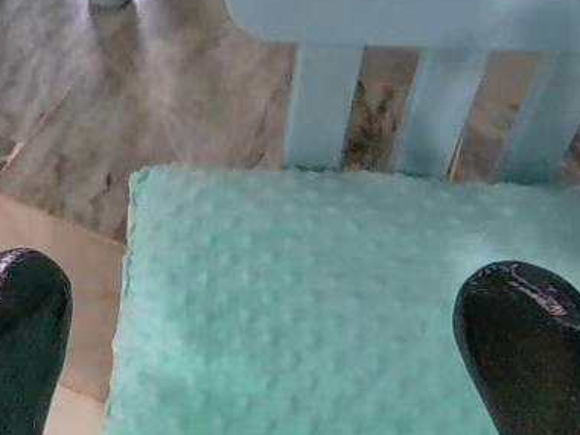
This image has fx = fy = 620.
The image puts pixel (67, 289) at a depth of 9.8 cm.
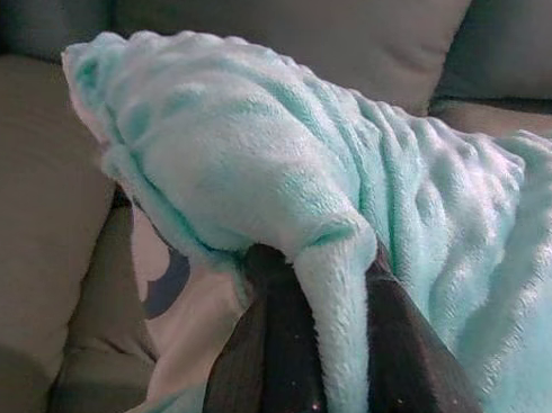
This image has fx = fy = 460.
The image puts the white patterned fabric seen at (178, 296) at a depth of 12.8 cm.
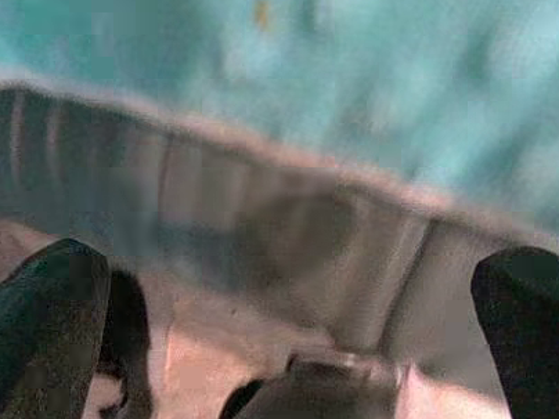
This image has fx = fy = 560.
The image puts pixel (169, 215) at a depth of 17.8 cm.
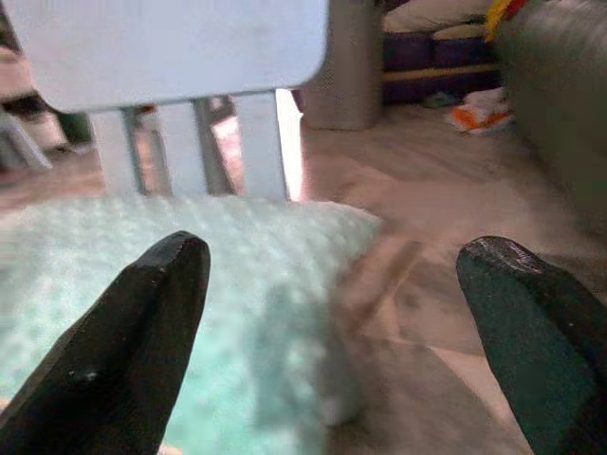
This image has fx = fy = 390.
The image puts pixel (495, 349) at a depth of 8.6 cm.
